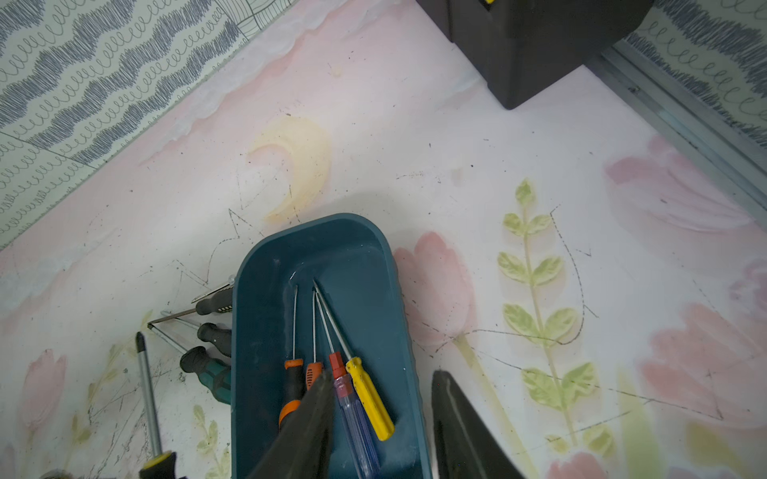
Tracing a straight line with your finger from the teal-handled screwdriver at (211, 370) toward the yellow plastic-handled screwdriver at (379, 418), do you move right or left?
right
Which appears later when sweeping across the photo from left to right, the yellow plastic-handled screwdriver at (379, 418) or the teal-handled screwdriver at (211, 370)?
the yellow plastic-handled screwdriver
